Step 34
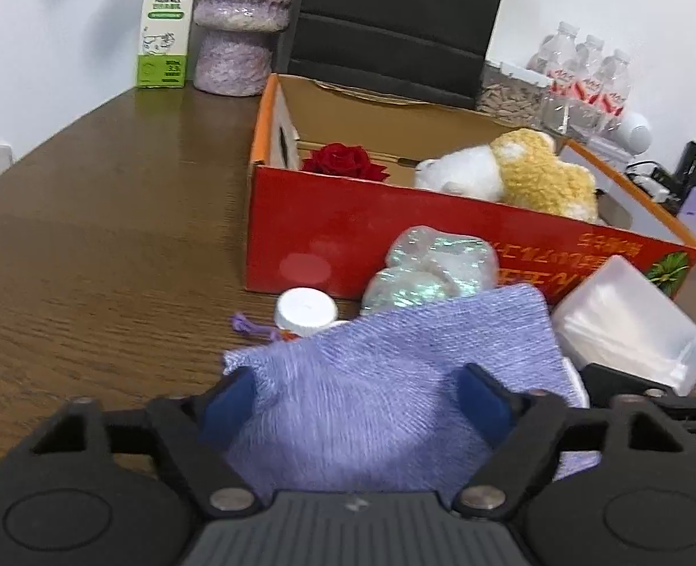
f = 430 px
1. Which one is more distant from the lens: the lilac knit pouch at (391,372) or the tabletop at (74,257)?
the tabletop
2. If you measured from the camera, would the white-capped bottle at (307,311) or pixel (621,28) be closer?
the white-capped bottle at (307,311)
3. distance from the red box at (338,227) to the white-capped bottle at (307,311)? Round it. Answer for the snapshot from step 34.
4 cm
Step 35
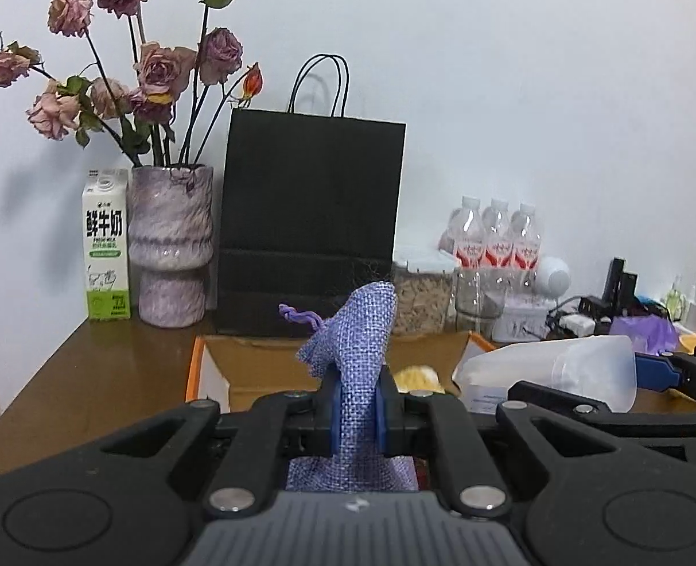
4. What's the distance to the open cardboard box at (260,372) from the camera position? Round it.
46 cm
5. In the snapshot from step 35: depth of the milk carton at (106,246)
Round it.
57 cm
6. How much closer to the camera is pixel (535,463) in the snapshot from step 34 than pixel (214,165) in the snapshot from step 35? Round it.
58 cm
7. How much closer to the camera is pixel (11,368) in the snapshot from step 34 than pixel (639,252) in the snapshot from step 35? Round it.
70 cm
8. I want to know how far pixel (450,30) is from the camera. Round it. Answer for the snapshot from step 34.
48 cm
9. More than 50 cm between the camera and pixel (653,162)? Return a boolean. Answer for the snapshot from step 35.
true
